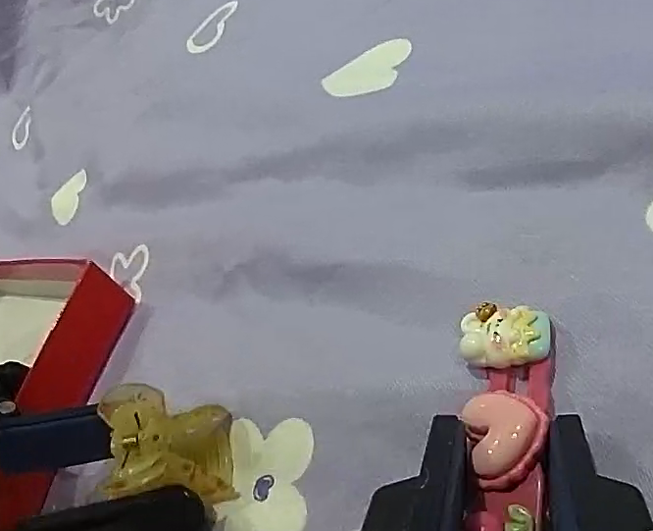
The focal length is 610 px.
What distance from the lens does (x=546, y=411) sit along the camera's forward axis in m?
0.12

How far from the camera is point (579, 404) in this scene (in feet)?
0.38

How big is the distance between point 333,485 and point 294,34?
7.89 inches

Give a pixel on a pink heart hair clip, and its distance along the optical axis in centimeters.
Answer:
(508, 450), 10.8 centimeters

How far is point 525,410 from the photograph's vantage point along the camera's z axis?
0.368 ft

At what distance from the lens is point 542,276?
5.41 inches

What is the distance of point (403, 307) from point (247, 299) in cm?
6.1

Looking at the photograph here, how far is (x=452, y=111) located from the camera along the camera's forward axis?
18.4 cm

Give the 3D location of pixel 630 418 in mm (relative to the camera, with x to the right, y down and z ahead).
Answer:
(61, 32, 108)

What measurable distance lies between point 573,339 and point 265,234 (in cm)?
11.5

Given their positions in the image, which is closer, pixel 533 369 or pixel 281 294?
pixel 533 369

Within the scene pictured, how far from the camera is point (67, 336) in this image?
0.731 feet

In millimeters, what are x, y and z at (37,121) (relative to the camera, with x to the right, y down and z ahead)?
(-235, -110, 431)

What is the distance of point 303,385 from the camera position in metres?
0.16

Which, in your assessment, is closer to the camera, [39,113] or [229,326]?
[229,326]

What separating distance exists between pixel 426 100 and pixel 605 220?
8.1 cm

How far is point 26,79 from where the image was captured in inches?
18.16

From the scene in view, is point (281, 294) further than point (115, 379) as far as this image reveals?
No
